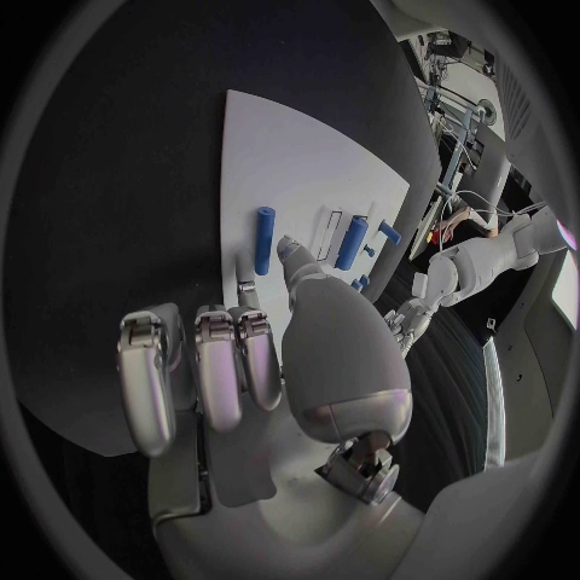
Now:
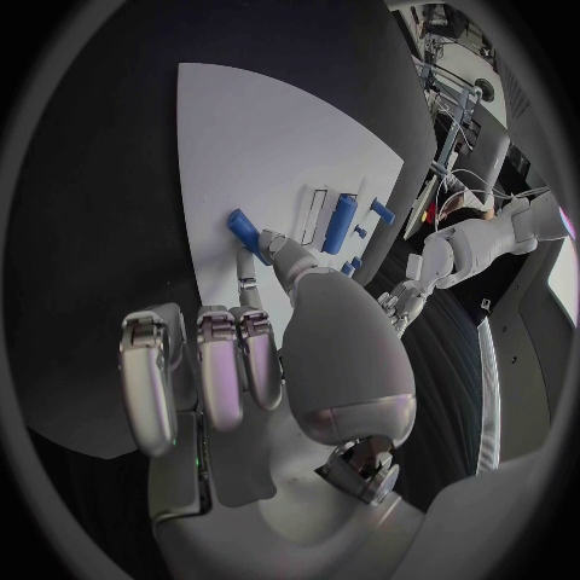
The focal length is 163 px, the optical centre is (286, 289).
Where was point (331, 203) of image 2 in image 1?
[345, 224]
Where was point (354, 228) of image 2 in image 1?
[364, 248]
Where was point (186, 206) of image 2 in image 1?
[223, 216]
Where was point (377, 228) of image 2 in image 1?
[384, 248]
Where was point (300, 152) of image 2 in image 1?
[320, 178]
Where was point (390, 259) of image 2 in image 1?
[397, 280]
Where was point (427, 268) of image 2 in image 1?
[432, 287]
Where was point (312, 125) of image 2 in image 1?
[331, 153]
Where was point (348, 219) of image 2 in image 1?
[359, 239]
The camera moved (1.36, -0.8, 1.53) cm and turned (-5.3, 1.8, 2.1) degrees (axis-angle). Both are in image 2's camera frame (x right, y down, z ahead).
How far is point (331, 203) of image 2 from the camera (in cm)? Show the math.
Same point in image 1: (345, 224)
Lens distortion: too large to triangulate
Estimated depth ~ 18.6 cm
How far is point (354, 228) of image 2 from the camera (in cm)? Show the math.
Same point in image 1: (364, 248)
Lens distortion: too large to triangulate
Estimated depth ~ 26.5 cm
